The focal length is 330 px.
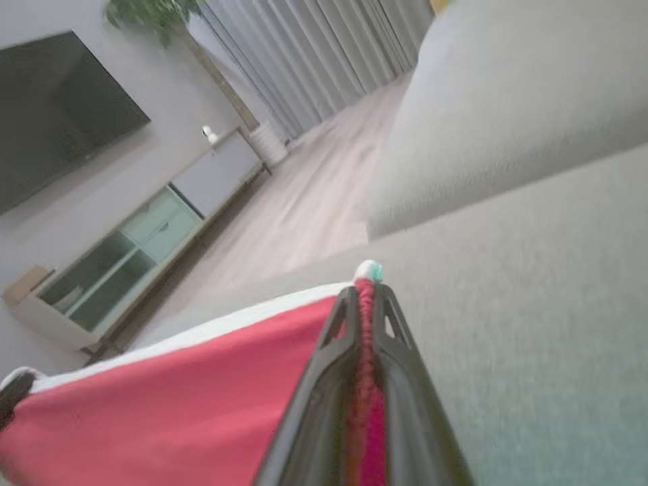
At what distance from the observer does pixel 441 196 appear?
0.430 m

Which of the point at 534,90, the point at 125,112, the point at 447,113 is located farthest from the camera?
the point at 125,112

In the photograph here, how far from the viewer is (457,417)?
0.461 ft

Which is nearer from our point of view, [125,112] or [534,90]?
[534,90]

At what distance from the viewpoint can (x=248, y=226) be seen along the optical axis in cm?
226.2

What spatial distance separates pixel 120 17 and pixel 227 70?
1.013 m

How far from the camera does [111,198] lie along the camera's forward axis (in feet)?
7.732

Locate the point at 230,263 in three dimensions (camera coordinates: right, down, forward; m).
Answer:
(-0.511, 0.117, 1.905)

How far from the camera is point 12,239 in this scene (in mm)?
1901

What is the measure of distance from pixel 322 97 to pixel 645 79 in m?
3.644

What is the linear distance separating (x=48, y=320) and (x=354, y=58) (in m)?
3.155

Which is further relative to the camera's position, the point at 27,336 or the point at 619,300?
the point at 27,336

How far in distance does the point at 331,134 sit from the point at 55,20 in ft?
6.577

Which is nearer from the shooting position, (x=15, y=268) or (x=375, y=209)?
(x=375, y=209)

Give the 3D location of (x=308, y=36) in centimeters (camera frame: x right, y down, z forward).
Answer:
(-13.5, -197.8, 335.7)

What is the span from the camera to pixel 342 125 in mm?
3004

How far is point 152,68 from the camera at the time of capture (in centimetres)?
291.1

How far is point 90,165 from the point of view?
91.56 inches

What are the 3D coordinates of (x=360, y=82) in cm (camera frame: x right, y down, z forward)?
(37.7, -160.6, 344.3)

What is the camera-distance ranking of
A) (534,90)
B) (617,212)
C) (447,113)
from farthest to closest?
(447,113) > (534,90) > (617,212)

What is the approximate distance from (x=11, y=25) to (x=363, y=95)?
2.657m

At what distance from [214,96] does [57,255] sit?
199.7 centimetres

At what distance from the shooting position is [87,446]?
188 mm
